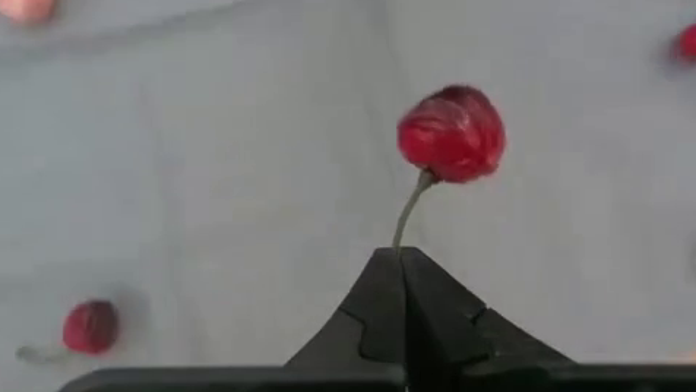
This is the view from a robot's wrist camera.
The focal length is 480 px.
the spot at (651, 125) further from lens than the red flower at (451, 133)
Write 1 for yes and 0 for no.
Answer: 1
Which of these two is further from the camera: the spot at (247, 280), the spot at (630, 0)? Tell me briefly.
Answer: Looks like the spot at (630, 0).
how far between the red flower at (451, 133) and the spot at (372, 53)
Tell me briefly.
Answer: Estimated: 6.3 in.
I'd like the distance from the camera to the spot at (6, 306). Tell me briefly.
Answer: Maybe 8.6 in.
